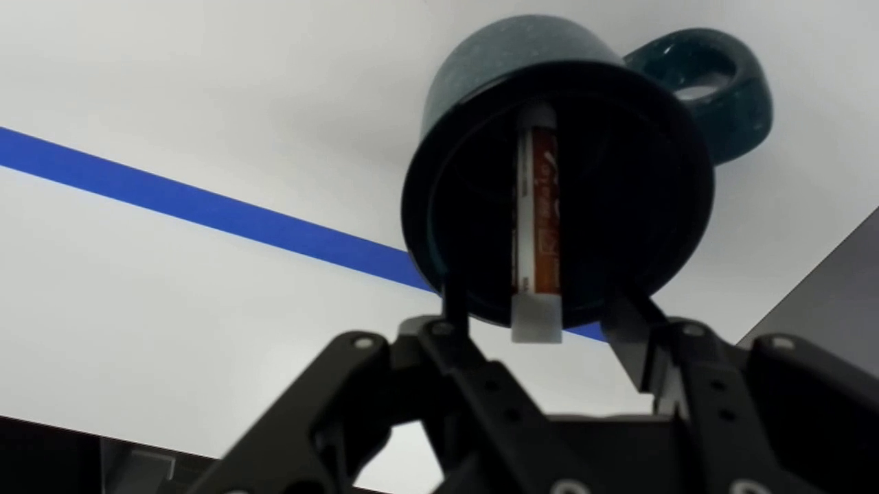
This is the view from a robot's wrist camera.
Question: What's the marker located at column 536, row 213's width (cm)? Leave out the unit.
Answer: 1.6

